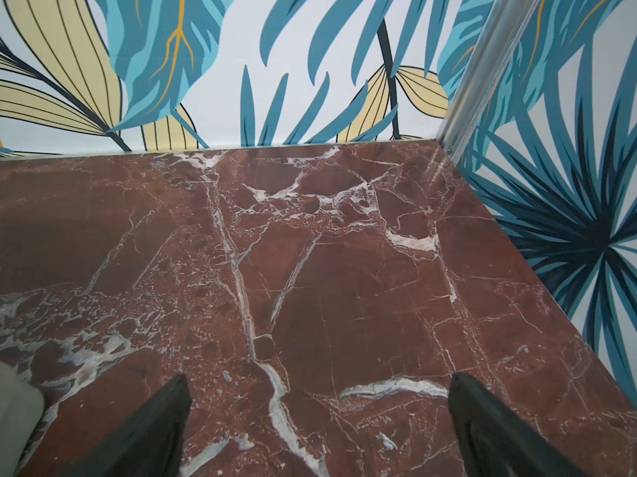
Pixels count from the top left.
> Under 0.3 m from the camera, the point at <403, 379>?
yes
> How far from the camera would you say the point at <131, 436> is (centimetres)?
6.8 cm
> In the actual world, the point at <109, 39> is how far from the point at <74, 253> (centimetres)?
23.1 cm
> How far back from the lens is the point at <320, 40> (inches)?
13.8 in
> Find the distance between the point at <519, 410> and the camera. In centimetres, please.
22.5 cm
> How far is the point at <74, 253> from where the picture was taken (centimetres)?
28.0 cm
